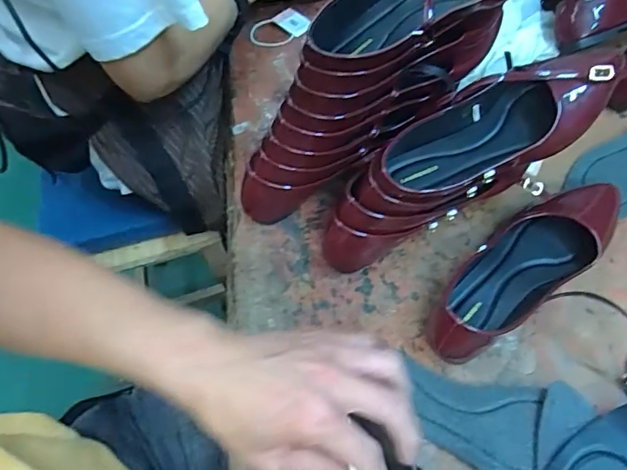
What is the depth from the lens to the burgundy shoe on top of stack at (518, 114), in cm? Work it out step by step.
Edge pixels: (382, 168), (614, 88)
True span across the view ~ 22.9 cm
Span in pixels = sqrt((614 - 382)**2 + (168 - 88)**2) = 245 px
Focal length ~ 480 px
Depth = focal length * true span / span in pixels = 480 * 22.9 / 245 = 44.9 cm
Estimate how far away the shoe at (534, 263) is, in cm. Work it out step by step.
Edge pixels: (428, 344), (616, 188)
True span across the view ~ 24.0 cm
Span in pixels = sqrt((616 - 428)**2 + (344 - 188)**2) = 244 px
Depth = focal length * true span / span in pixels = 480 * 24.0 / 244 = 47.2 cm
